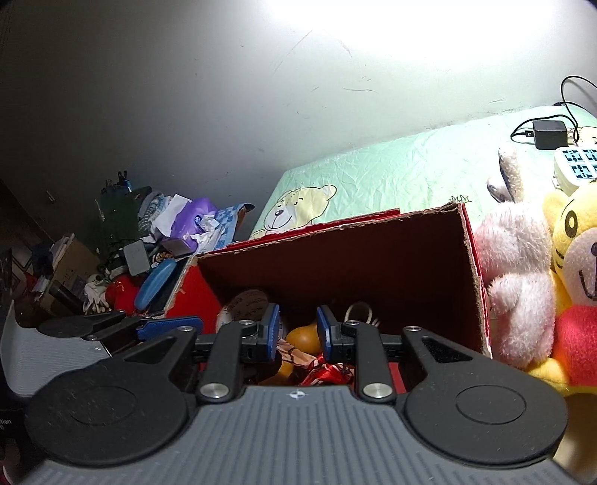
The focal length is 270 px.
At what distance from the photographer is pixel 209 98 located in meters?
0.598

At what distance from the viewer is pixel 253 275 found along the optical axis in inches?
12.73

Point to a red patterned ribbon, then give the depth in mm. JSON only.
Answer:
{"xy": [328, 371], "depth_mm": 235}

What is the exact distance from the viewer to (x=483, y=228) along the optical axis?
178mm

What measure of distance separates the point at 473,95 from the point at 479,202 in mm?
284

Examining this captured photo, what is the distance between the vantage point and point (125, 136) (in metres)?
0.740

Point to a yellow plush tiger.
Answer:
(574, 261)

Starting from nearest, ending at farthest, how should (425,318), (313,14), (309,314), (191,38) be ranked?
(425,318)
(309,314)
(313,14)
(191,38)

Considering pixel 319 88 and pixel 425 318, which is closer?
pixel 425 318

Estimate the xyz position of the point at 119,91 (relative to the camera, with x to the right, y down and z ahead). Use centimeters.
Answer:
(-53.6, -44.6, 61.6)

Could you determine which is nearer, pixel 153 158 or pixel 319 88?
pixel 319 88

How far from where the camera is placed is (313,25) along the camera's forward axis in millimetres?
425

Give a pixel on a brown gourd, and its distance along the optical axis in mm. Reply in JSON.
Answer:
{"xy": [304, 337], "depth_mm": 287}

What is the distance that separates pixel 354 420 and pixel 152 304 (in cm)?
65.9

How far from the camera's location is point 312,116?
1.905 ft

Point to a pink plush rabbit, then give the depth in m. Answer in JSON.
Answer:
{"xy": [515, 261], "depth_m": 0.151}

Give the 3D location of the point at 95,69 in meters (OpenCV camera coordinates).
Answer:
(-0.632, -0.532, 0.560)

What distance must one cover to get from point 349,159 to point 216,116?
350mm

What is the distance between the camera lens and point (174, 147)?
29.02 inches

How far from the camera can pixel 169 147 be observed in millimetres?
740

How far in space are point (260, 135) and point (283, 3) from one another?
33.3cm

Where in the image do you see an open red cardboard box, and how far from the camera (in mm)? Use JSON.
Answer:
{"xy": [473, 268], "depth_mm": 146}
